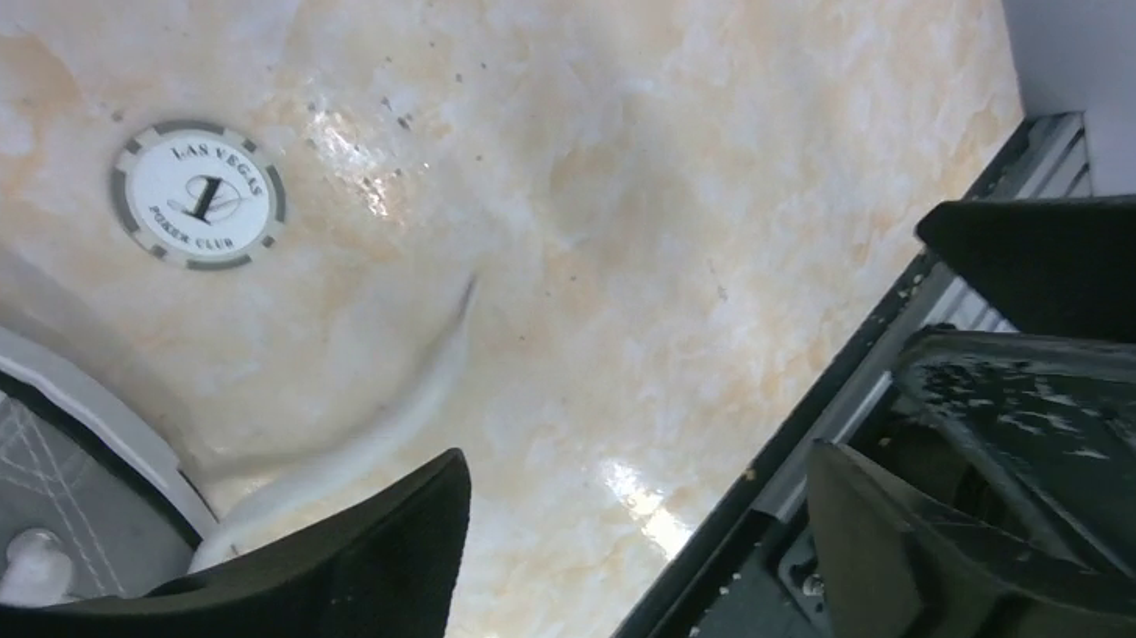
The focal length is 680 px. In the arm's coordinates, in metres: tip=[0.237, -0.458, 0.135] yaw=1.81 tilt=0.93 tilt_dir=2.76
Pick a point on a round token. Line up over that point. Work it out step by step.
Round token: pixel (195, 183)
Going straight down, the gripper lands at: (447, 388)
Offset right in the picture ≈ -0.070 m
Offset up in the picture ≈ 0.066 m
Picture right, in the arm's axes = (cos(yaw), sin(yaw)) = (cos(1.81), sin(1.81)) = (-0.237, 0.972)
Picture up, in the arm's axes = (-sin(yaw), cos(yaw)) = (-0.972, -0.237)
Move = offset right × picture right + offset up × picture up = -0.070 × (-0.237, 0.972) + 0.066 × (-0.972, -0.237) = (-0.048, -0.084) m
Target = tip + move = (0.237, -0.458) + (-0.048, -0.084) = (0.189, -0.542) m
Distance to move = √((-0.048)² + (-0.084)²) = 0.097 m
Lined up before the move (within 0.02 m)? 0.097 ≥ 0.02, so no
